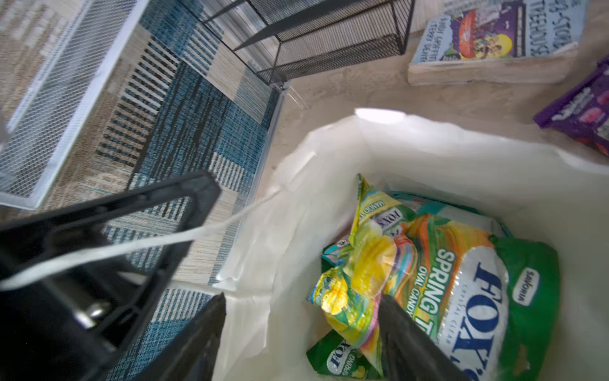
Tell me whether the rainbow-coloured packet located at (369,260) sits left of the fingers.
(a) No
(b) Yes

a

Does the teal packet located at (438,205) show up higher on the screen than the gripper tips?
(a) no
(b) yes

b

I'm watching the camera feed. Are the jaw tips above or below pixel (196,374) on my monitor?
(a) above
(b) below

a

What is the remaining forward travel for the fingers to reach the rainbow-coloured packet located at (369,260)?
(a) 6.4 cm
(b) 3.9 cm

a

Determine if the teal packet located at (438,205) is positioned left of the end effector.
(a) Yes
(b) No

b

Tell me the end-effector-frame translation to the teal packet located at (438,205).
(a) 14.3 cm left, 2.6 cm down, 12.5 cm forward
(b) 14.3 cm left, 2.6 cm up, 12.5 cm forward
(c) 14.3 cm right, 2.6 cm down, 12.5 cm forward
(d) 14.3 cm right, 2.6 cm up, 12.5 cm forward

c

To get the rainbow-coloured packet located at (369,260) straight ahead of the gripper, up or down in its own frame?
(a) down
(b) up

a

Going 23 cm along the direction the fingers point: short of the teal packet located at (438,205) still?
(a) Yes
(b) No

b

